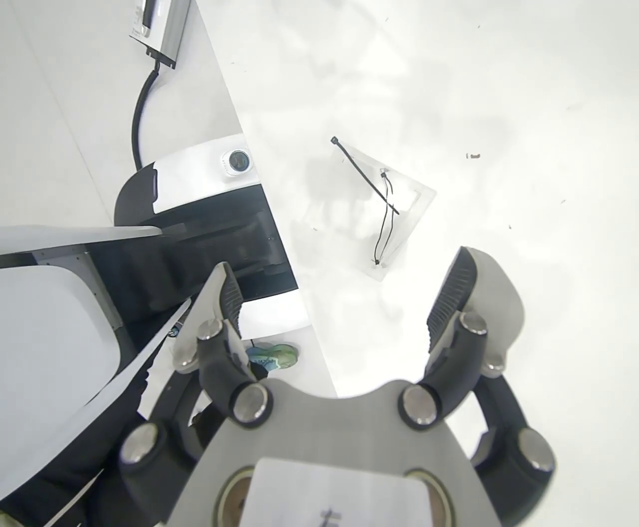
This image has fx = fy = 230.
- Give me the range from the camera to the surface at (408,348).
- 26.1 cm
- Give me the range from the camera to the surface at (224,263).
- 11.1 cm
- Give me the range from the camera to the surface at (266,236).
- 68.4 cm
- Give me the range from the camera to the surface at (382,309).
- 25.5 cm
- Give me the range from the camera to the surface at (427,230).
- 22.8 cm
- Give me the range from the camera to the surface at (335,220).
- 23.9 cm
